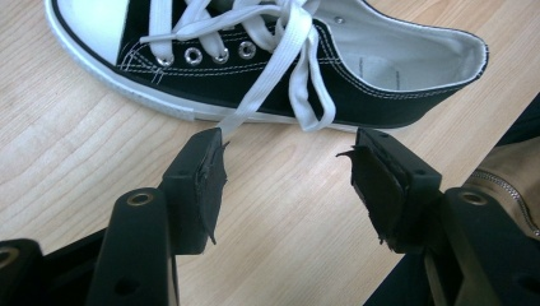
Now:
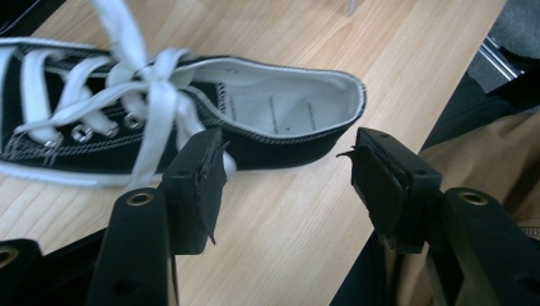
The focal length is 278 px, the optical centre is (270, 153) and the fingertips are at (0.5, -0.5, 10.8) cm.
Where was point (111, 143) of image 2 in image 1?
[218, 70]
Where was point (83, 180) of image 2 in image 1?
[180, 106]
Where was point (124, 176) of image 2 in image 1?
[220, 108]
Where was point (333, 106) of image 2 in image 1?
[432, 73]
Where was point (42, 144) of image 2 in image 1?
[155, 61]
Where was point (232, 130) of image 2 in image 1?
[342, 73]
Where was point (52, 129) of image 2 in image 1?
[171, 45]
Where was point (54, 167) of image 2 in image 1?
[157, 87]
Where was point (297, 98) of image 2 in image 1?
[387, 65]
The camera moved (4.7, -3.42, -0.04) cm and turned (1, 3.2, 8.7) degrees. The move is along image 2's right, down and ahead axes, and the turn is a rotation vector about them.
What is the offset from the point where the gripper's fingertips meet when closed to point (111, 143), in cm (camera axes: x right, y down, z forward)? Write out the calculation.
In image 1: (218, 70)
Lens distortion: small
Without the rotation = (218, 70) rotated by (-1, -3.2, -8.7) degrees = (190, 84)
Parallax in x = 190 − 111 = 79 px
Pixels from centre = 190 − 270 = -80 px
Depth = (focal length × move right − pixels from centre × move ahead) ÷ parallax = (278 × 4.7 − (-80) × (-0.04)) ÷ 79 = (1306.6 − 3.2) ÷ 79 = 1303.4 ÷ 79 = 16.5 cm
Right of the camera = (x − centre x) × depth ÷ focal length = (111 − 270) × 16.5 ÷ 278 = -9.4 cm
Down from the camera = (y − centre y) × depth ÷ focal length = (143 − 153) × 16.5 ÷ 278 = -0.6 cm
Offset = (right, down, depth) − fingertips = (-9.4, -0.6, 16.5) − (0.5, -0.5, 10.8) = (-9.9, -0.1, 5.7) cm
If I closed now, would that point be between the fingertips? no
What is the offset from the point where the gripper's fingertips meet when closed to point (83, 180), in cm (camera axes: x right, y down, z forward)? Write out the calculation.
In image 1: (180, 106)
Lens distortion: small
Without the rotation = (180, 106) rotated by (-1, -3.2, -8.7) degrees = (157, 126)
Parallax in x = 157 − 83 = 74 px
Pixels from centre = 157 − 270 = -113 px
Depth = (focal length × move right − pixels from centre × move ahead) ÷ parallax = (278 × 4.7 − (-113) × (-0.04)) ÷ 74 = (1306.6 − 4.52) ÷ 74 = 1302.08 ÷ 74 = 17.6 cm
Right of the camera = (x − centre x) × depth ÷ focal length = (83 − 270) × 17.6 ÷ 278 = -11.8 cm
Down from the camera = (y − centre y) × depth ÷ focal length = (180 − 153) × 17.6 ÷ 278 = 1.7 cm
Offset = (right, down, depth) − fingertips = (-11.8, 1.7, 17.6) − (0.5, -0.5, 10.8) = (-12.3, 2.2, 6.8) cm
If I closed now, would that point be between the fingertips? no
